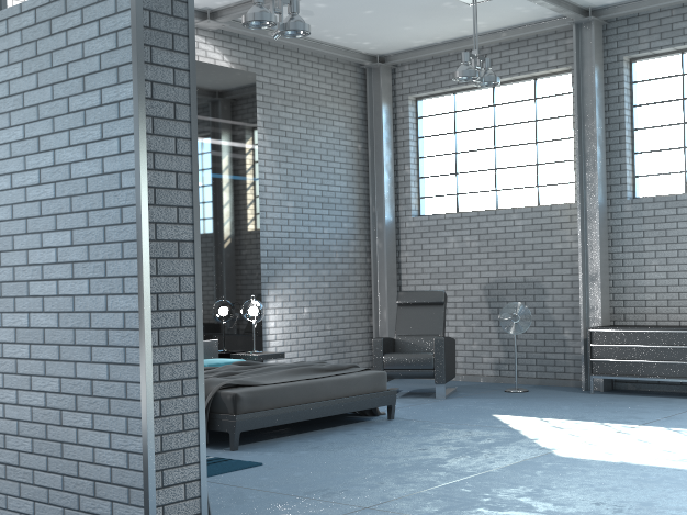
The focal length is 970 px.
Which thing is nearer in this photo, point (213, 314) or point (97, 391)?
point (97, 391)

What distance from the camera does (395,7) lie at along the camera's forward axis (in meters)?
10.0

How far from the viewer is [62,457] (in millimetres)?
4270

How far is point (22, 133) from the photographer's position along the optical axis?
4.47m

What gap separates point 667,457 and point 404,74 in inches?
275

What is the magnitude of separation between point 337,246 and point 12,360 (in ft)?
24.3

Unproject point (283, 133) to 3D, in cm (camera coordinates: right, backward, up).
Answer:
(-68, -1111, 141)

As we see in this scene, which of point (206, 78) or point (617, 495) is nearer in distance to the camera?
point (617, 495)

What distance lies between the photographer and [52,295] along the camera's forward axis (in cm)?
432

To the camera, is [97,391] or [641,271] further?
[641,271]

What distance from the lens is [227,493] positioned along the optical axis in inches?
217

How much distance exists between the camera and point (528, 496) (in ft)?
17.2

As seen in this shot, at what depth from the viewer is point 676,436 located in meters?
7.13

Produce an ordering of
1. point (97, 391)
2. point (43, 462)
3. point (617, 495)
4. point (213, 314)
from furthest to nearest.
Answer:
point (213, 314), point (617, 495), point (43, 462), point (97, 391)

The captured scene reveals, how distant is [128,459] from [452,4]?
722cm

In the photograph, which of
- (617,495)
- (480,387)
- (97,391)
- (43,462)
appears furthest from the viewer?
(480,387)

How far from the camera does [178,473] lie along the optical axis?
3992 millimetres

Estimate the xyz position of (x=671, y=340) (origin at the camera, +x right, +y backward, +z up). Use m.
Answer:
(3.17, -9.42, -0.81)

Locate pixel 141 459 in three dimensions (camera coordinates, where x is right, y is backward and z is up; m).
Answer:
(-0.82, -3.91, -0.82)

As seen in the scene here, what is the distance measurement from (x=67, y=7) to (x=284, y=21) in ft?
11.4

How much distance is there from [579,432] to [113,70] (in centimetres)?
488

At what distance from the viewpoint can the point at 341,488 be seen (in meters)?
5.59

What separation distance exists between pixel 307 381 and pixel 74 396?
3.61 metres
